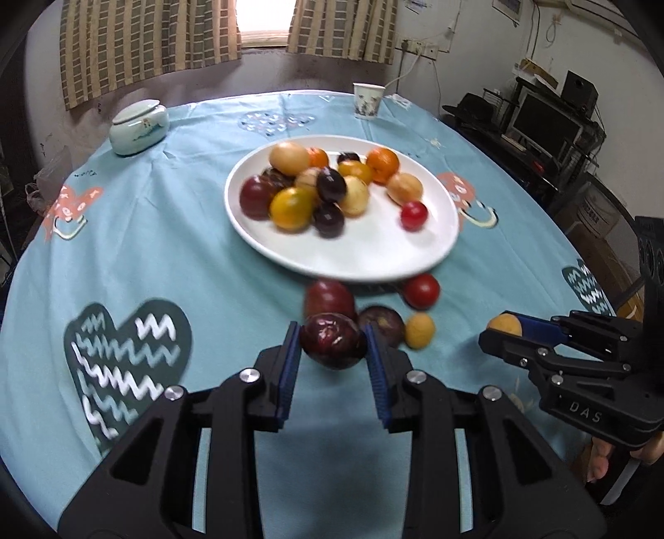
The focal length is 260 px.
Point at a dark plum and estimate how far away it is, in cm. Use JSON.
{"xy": [330, 337], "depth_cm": 10.5}
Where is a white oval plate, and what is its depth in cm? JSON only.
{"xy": [374, 249], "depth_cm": 24.6}
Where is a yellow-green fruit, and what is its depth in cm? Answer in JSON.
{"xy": [420, 328], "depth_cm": 18.0}
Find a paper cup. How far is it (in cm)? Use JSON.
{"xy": [367, 94], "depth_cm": 47.1}
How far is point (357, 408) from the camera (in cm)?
15.3
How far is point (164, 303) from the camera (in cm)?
18.3
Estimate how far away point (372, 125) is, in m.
0.487
